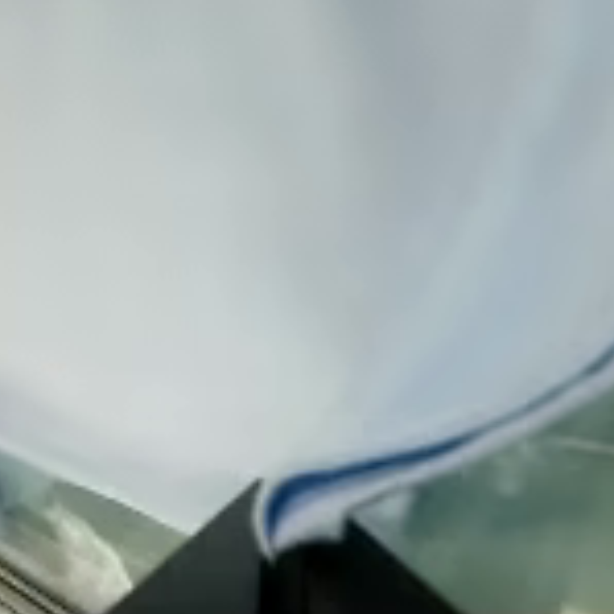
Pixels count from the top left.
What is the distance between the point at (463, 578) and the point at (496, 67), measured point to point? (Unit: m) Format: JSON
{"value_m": 0.135}
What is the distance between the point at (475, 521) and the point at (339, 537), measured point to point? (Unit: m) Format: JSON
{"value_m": 0.078}
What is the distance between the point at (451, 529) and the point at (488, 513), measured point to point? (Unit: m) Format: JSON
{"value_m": 0.016}
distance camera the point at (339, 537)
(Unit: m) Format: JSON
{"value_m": 0.161}
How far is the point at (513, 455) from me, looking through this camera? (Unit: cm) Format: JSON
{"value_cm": 21.0}
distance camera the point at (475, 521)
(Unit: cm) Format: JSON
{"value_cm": 22.9}
